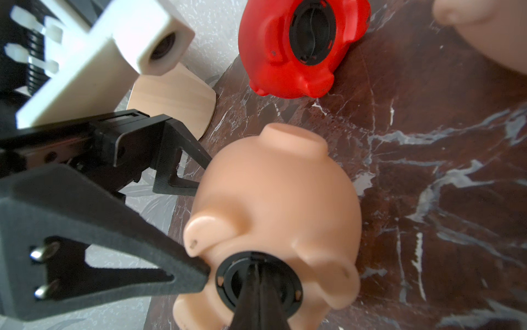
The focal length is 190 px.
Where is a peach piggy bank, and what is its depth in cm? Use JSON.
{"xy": [277, 201], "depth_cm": 8.3}
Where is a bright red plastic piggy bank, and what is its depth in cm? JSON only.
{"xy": [295, 36], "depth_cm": 14.8}
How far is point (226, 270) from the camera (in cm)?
9.0
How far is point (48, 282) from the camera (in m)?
0.07
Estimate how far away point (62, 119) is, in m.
0.10
